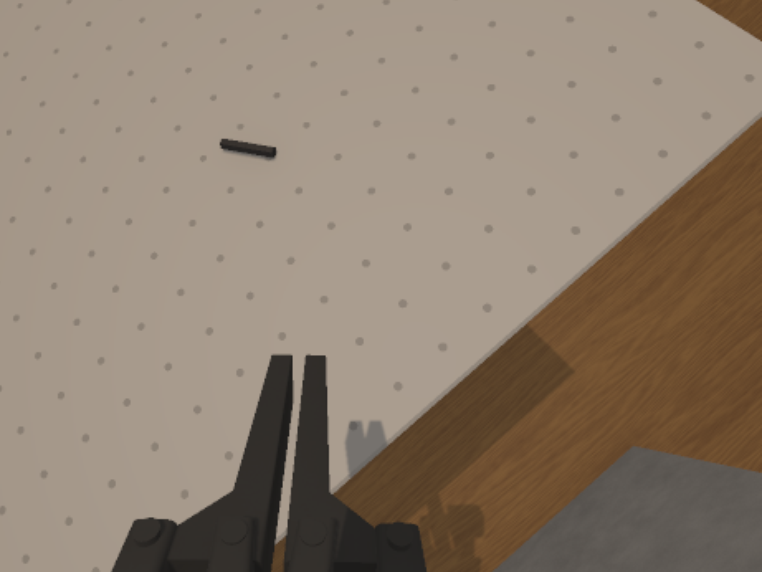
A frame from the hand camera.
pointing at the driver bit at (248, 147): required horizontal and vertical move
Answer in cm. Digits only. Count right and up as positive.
-4.2, +2.5
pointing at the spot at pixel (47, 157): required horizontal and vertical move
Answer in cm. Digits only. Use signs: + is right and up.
-18.2, +1.2
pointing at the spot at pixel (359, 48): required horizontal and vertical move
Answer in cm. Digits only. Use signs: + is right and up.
+2.3, +7.6
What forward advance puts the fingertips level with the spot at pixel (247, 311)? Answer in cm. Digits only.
11.6
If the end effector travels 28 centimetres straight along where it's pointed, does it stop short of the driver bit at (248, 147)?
Nope
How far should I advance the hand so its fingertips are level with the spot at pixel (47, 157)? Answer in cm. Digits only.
20.7
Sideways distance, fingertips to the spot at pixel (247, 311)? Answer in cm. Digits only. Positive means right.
-4.0
